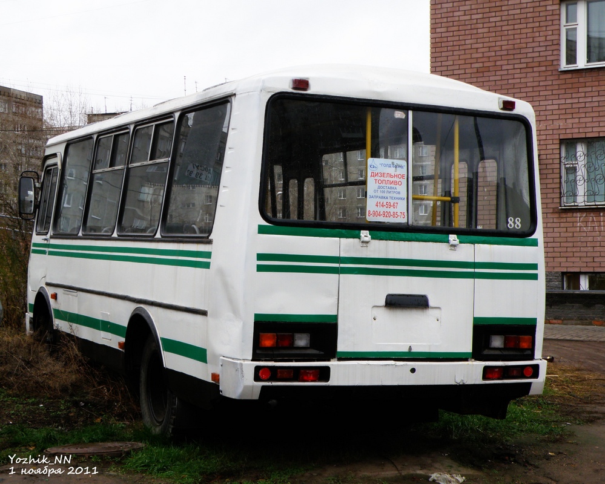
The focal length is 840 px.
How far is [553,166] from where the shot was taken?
16.2 metres

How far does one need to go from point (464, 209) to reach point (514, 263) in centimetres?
53

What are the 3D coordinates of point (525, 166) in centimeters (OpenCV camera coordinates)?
(164, -56, 620)

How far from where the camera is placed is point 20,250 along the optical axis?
12.3m

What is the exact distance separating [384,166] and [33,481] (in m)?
3.07

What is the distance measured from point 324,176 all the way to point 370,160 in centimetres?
36

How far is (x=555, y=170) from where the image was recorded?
16.2 meters

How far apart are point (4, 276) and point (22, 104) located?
39863 millimetres

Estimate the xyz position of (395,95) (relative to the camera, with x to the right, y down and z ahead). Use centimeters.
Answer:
(64, -100, 575)

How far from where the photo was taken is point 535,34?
16547 millimetres

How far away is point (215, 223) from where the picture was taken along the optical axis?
5609mm

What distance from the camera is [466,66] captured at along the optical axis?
17172 mm

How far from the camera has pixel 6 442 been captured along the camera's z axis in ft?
20.5

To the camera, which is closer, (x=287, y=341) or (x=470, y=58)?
(x=287, y=341)

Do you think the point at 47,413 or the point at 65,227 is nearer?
the point at 47,413

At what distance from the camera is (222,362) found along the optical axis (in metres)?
5.31

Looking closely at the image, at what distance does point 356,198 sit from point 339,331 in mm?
906

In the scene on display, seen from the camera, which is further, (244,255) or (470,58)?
(470,58)

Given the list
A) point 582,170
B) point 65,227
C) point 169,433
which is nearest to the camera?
point 169,433

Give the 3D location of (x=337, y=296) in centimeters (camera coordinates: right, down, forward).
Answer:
(22, 35, 545)

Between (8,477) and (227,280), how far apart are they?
1.92m

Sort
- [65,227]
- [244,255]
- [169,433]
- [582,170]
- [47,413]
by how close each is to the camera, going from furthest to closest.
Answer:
[582,170] > [65,227] > [47,413] > [169,433] > [244,255]

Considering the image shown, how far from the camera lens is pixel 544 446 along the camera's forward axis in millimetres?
6547
